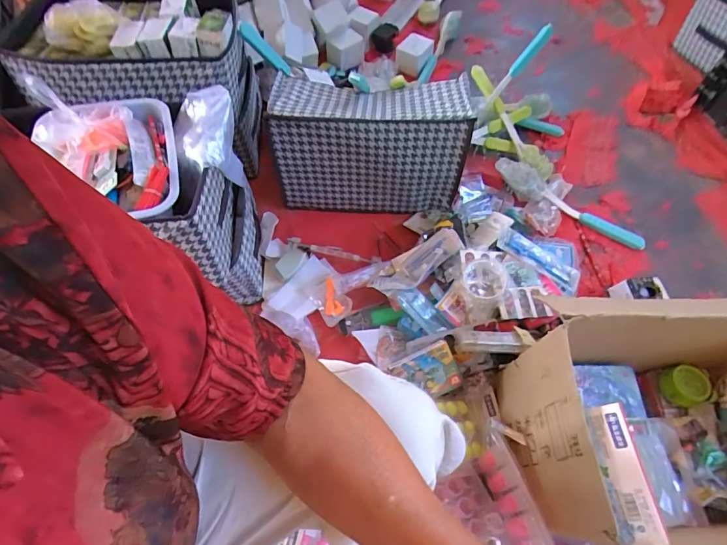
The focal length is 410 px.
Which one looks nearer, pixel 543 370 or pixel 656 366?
pixel 543 370

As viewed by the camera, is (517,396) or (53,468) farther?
(517,396)

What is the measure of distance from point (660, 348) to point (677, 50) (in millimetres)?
1306

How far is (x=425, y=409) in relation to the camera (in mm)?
353

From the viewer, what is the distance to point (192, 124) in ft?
2.393

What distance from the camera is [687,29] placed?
4.399ft

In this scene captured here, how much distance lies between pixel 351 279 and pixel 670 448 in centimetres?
61.3

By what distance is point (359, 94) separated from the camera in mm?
913

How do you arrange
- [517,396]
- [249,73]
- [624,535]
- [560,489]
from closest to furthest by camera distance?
[624,535] → [560,489] → [517,396] → [249,73]

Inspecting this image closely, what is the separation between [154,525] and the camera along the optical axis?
0.223 metres

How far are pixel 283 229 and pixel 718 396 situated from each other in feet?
3.107

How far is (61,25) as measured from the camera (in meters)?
0.727

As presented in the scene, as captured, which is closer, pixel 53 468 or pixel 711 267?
pixel 53 468

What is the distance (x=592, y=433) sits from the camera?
1.688ft

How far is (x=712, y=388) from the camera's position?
71.4cm

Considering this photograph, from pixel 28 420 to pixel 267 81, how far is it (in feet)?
3.783

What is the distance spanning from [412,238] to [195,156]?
49.5 cm

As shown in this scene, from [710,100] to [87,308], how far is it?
1.608 metres

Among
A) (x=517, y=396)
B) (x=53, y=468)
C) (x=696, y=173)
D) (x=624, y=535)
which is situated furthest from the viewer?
(x=696, y=173)

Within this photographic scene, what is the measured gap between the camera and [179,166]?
0.677 meters

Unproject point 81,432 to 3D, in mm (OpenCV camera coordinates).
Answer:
(-117, 67, 171)

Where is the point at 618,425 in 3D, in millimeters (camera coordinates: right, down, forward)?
(313, 188, 504)

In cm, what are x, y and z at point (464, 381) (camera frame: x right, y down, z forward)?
(18.4, 20.0, 75.0)
